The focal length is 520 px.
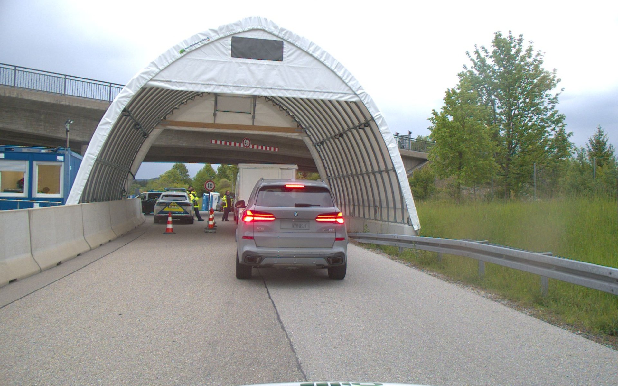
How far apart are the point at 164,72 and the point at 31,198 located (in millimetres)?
6956

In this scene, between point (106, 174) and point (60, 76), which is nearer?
point (106, 174)

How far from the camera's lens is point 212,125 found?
25.4 metres

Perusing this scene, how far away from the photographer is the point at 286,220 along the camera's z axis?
8.52 meters

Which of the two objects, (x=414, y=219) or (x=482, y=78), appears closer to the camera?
(x=414, y=219)

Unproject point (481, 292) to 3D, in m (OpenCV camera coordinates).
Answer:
(2.76, 1.62, 8.58)

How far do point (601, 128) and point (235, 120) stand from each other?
48.4 metres

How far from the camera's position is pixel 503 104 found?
33.5 m

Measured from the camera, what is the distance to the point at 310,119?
24.3m

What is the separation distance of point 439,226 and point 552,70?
21.3 meters

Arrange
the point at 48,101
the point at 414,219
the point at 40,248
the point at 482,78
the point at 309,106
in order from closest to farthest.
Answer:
the point at 40,248 → the point at 414,219 → the point at 309,106 → the point at 48,101 → the point at 482,78

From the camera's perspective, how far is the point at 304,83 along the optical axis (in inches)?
643

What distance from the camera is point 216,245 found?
49.8 feet

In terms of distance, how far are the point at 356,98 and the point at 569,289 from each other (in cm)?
988

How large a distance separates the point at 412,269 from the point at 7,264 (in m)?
7.52

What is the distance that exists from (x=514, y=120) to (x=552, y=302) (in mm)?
28243

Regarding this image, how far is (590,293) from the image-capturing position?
8.30 metres

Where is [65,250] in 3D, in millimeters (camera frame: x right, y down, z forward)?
(-5533, 1281, 11562)

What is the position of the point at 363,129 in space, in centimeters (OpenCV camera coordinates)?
(183, -215, 1940)

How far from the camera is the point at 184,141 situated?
36074 mm

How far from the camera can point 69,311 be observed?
6586 mm

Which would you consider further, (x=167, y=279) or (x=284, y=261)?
(x=167, y=279)

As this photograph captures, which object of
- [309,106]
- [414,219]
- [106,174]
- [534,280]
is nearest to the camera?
[534,280]
